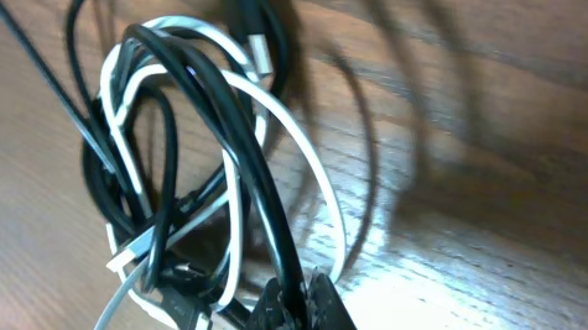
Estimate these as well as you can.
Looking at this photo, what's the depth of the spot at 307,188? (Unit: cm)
13 cm

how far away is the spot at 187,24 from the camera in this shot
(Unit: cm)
13 cm

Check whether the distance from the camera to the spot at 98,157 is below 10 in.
Yes

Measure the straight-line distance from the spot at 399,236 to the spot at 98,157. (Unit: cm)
12 cm

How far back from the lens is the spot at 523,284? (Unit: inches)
4 in

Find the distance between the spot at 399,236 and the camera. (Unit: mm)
116 mm

